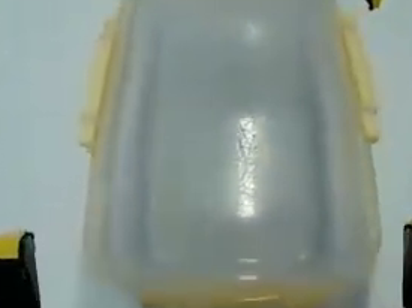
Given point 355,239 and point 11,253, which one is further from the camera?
point 355,239

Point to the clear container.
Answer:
(238, 145)

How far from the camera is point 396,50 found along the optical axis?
193 mm

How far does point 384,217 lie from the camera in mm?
167

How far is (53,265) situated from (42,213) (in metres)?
0.035

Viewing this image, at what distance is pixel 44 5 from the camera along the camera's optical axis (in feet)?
0.779

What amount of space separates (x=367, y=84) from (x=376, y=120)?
0.025 metres

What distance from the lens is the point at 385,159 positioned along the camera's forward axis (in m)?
0.175

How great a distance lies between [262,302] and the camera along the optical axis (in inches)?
6.39

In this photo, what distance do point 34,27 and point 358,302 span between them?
1.034ft

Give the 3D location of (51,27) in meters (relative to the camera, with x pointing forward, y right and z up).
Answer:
(0.228, -0.131, 0.099)

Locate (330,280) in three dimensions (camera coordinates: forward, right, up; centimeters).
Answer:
(16.0, 6.7, -7.4)

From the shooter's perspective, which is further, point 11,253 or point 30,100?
point 30,100

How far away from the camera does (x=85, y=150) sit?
19.6 centimetres

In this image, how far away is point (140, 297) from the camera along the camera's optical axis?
16.9cm

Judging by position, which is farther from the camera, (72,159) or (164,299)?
(72,159)

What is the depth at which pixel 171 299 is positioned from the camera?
16.7 centimetres

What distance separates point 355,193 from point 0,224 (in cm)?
23.1
